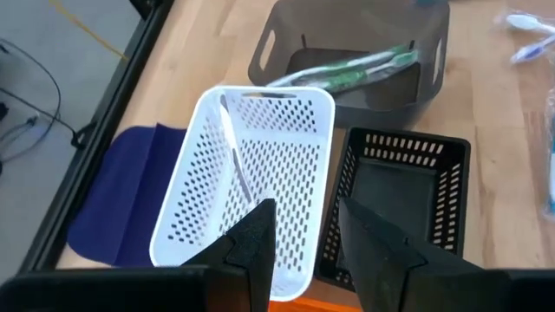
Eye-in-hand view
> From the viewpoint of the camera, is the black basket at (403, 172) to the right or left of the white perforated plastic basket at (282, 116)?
right
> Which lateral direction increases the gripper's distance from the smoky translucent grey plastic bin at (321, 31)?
left
